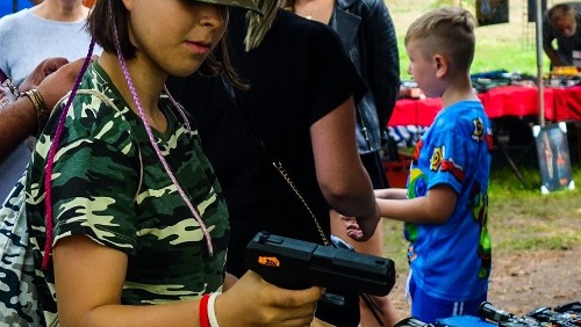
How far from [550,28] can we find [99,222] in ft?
36.3

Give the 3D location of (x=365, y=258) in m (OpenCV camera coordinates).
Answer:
(0.11, 0.14, 1.72)

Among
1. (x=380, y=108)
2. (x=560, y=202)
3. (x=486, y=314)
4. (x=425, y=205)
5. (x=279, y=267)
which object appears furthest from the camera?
(x=560, y=202)

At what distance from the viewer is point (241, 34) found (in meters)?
2.96

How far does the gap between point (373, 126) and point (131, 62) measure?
3059 mm

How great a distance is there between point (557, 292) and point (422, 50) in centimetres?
345

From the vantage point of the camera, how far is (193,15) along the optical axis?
191 centimetres

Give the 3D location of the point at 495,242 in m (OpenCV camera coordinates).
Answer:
(1.49, 0.58, 8.39)

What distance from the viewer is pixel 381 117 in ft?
17.3

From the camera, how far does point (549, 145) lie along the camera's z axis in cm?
992

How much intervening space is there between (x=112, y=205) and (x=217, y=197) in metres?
0.33

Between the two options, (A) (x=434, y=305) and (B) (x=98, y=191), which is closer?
(B) (x=98, y=191)

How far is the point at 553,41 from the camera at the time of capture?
1226 centimetres

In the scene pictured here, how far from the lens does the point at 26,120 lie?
240 centimetres

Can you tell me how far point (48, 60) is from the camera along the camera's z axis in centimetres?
268

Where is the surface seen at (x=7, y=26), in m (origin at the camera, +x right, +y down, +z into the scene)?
(-1.30, -0.63, 5.25)

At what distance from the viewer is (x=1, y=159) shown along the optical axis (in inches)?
95.4

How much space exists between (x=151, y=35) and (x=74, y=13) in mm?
3796

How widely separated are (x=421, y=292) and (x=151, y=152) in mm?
2451

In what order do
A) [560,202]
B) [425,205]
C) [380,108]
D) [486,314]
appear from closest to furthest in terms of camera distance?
1. [486,314]
2. [425,205]
3. [380,108]
4. [560,202]

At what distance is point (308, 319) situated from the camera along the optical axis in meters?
1.73

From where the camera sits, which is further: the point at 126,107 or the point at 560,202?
the point at 560,202
